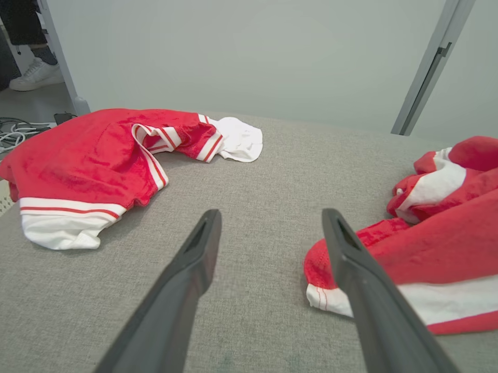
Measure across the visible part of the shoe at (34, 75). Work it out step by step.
True span ≈ 13.4 cm
Opposite edges: (31, 63), (38, 88)
Span in the image = sqrt((38 - 31)^2 + (88 - 63)^2) = 26 px
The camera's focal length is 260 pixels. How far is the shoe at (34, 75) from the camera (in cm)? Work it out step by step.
Distance = focal length * true span / span in the image = 260 * 13.4 / 26 = 134.0 cm
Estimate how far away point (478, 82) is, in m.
0.665
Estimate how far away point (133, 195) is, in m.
0.245
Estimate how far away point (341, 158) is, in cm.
37.4
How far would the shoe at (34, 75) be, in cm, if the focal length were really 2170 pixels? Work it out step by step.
Distance = focal length * true span / span in the image = 2170 * 13.4 / 26 = 1118.4 cm
